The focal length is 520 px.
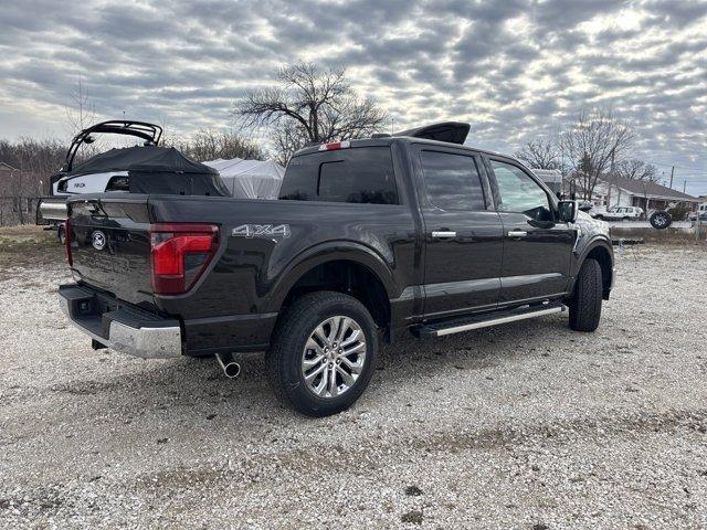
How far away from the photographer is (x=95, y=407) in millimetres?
3604

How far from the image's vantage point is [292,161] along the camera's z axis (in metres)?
4.87

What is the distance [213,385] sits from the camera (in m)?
4.03

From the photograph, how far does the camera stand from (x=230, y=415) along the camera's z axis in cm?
351

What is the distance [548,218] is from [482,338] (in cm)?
139

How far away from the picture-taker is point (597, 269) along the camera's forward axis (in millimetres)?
5605

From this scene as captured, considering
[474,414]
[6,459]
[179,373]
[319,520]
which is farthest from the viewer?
[179,373]

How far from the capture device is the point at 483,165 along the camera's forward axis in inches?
181

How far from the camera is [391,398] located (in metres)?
3.80

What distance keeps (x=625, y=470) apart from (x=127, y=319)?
289 cm

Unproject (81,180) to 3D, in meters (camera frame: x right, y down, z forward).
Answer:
(-5.39, -1.67, 10.25)

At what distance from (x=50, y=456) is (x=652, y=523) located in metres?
3.15

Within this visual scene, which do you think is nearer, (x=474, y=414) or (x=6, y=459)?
(x=6, y=459)

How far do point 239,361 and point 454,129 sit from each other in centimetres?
307

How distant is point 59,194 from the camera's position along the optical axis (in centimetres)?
1020

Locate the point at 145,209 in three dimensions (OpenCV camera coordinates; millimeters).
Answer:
(-1130, -303, 2811)

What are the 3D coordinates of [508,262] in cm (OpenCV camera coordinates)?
(138, -2, 460)

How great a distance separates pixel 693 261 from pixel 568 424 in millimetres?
11937

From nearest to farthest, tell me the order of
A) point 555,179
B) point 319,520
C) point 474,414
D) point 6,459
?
point 319,520 → point 6,459 → point 474,414 → point 555,179

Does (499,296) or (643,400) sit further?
(499,296)

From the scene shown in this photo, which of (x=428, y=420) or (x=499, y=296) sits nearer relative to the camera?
(x=428, y=420)

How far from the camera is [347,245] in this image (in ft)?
11.2

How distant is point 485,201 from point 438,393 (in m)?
1.72
